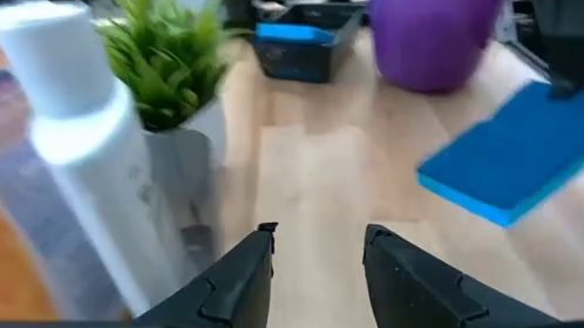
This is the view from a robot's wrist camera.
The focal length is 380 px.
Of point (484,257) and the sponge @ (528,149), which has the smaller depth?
The sponge @ (528,149).
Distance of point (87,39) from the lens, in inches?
Approximately 4.4 inches.
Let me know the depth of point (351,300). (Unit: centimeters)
Approximately 23.0 centimeters.
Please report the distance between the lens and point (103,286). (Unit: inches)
Approximately 7.2 inches.
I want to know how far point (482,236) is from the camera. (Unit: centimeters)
Approximately 26.1 centimeters.
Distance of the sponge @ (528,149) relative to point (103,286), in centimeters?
Approximately 23.0 centimeters.
